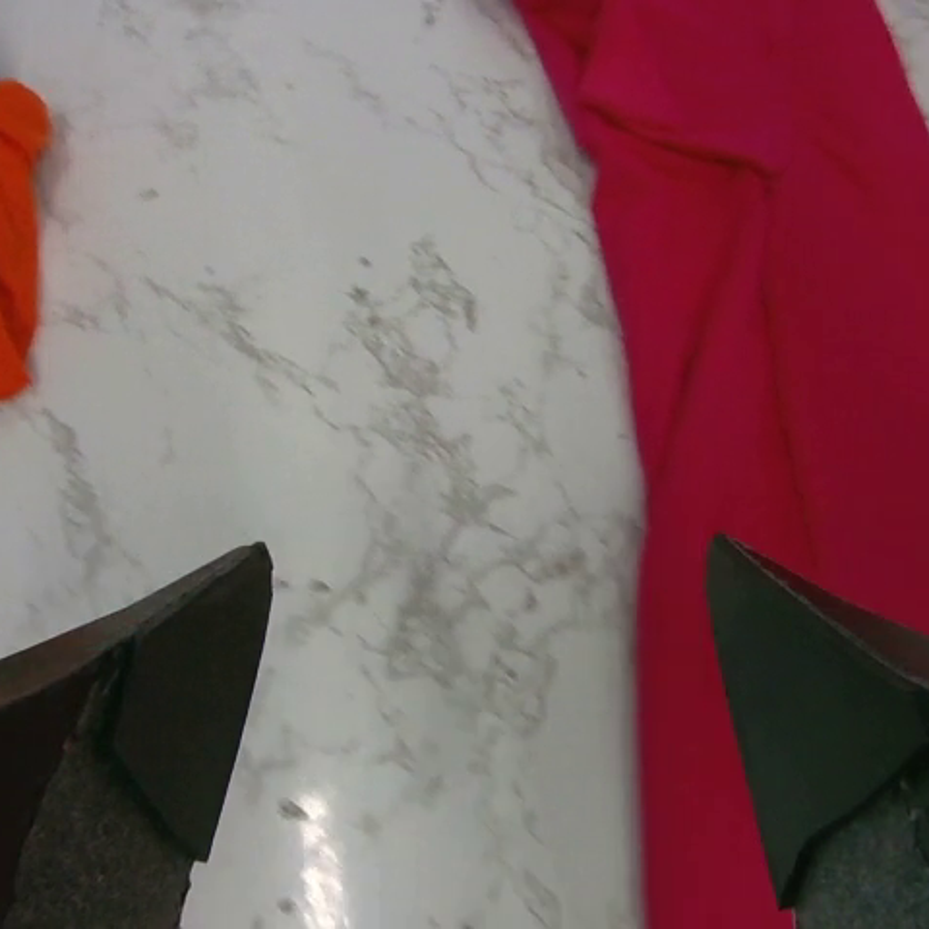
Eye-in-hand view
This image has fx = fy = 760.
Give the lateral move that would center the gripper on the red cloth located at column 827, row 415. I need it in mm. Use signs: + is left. -160
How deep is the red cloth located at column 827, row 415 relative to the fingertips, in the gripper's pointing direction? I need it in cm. 16.5
